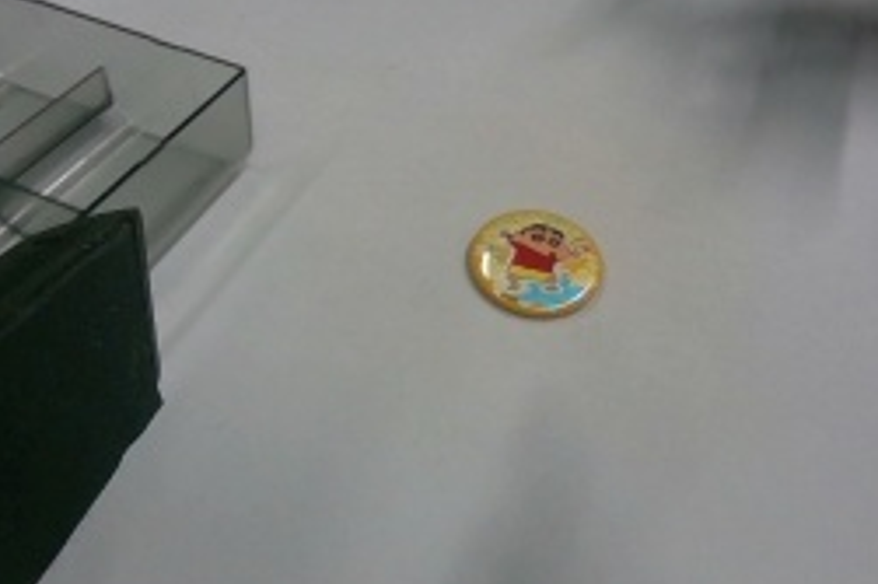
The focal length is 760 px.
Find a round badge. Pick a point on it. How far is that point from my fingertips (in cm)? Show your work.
Where the fingertips would meet: pixel (519, 260), depth: about 11.4 cm
Round badge: pixel (533, 260), depth: about 24.9 cm
Ahead = object depth - fingertip depth = 24.9 - 11.4 = 13.5 cm
Right of the fingertips: about 1.6 cm
Down from the fingertips: about 0.9 cm
Distance = sqrt(ahead^2 + right^2 + down^2) = sqrt(13.5^2 + 1.6^2 + 0.9^2) = 13.6 cm
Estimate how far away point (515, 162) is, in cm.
29.1
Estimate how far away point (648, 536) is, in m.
0.19
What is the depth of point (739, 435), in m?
0.22
